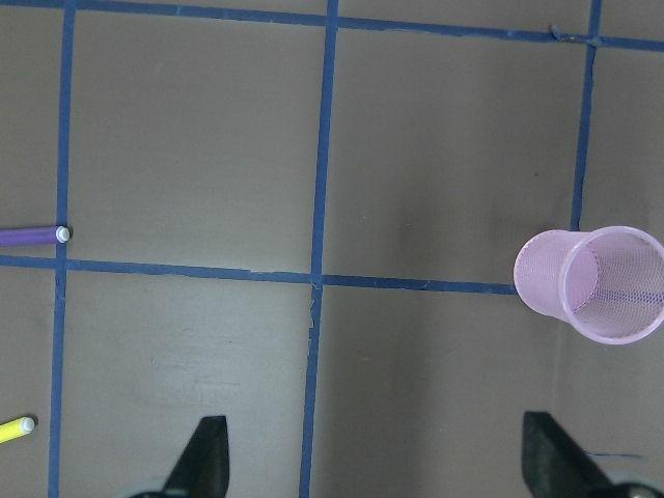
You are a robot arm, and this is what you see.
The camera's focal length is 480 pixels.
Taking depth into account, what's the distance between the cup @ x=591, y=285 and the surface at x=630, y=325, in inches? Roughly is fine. 3 inches.
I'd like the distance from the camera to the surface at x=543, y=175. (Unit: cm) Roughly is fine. 46 centimetres.
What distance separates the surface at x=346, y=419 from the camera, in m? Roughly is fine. 0.47 metres.
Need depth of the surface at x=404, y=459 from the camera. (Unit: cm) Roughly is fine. 47 centimetres.
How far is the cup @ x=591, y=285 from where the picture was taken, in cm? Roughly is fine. 46 centimetres.
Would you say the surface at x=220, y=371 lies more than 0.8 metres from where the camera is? No.
